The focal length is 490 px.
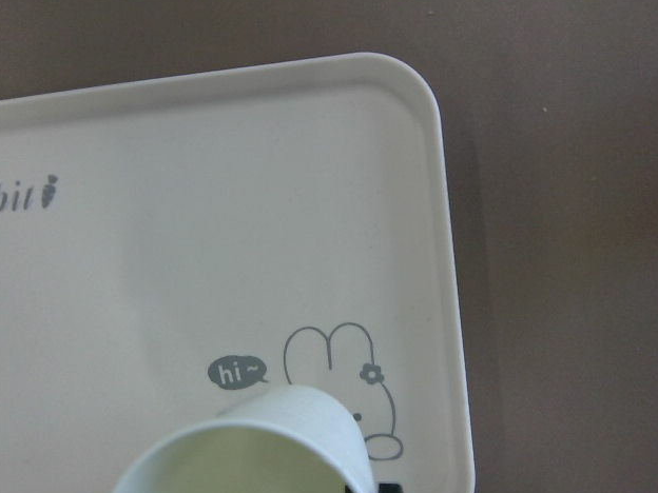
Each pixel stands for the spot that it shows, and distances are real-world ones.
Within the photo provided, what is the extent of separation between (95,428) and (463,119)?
0.231m

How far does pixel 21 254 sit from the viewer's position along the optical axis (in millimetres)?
248

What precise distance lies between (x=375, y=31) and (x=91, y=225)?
0.555ft

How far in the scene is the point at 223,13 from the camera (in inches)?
9.52

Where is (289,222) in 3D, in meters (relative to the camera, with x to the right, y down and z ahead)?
(-0.019, -0.011, 0.232)

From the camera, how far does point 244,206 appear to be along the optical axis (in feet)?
0.771

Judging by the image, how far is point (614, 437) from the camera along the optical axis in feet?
0.694

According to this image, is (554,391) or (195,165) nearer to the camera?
(554,391)

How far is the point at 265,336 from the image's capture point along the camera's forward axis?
231 millimetres

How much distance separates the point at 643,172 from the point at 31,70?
11.91 inches

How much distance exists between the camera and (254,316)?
23.2 cm

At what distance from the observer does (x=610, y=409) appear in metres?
0.212

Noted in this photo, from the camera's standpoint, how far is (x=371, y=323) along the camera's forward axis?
225 millimetres

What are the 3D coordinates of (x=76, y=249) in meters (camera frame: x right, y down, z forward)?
(-0.126, 0.001, 0.245)

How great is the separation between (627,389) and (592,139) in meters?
0.111

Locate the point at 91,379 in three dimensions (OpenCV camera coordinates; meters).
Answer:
(-0.117, 0.066, 0.241)

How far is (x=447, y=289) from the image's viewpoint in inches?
8.60

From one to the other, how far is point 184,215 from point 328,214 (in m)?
0.071

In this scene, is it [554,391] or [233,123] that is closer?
[554,391]

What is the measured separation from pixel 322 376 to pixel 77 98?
18.1cm
